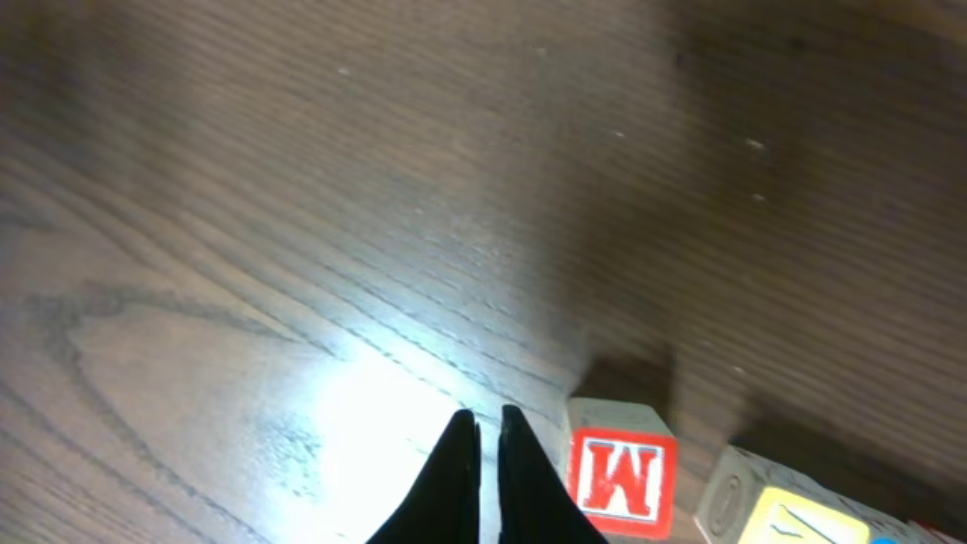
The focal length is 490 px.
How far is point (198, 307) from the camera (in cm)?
18.7
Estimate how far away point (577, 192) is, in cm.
17.0
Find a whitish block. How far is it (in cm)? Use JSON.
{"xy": [623, 448], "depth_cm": 14.5}
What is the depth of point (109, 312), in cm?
19.2
